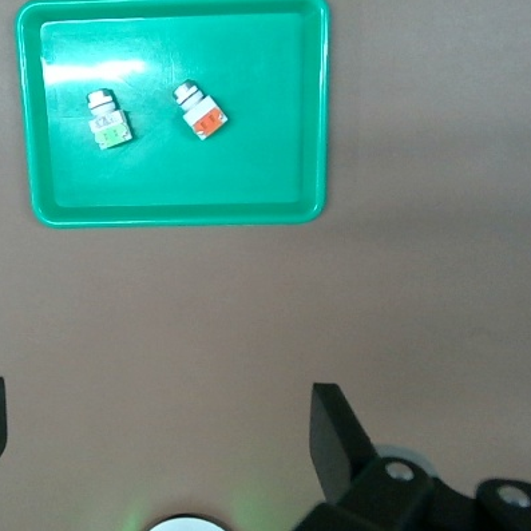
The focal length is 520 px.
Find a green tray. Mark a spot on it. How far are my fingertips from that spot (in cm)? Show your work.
Where the fingertips would meet: pixel (158, 413), depth ≈ 16.4 cm
Green tray: pixel (254, 47), depth ≈ 57.7 cm
Forward = object depth - fingertip depth = 57.7 - 16.4 = 41.3 cm
Right of the fingertips ≈ 8.1 cm
Down from the fingertips ≈ -25.1 cm
Total distance = √(forward² + right² + down²) = √(41.3² + 8.1² + (-25.1)²) = 49.0 cm
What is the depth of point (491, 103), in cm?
58.5
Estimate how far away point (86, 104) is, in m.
0.597
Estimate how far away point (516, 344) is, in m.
0.649
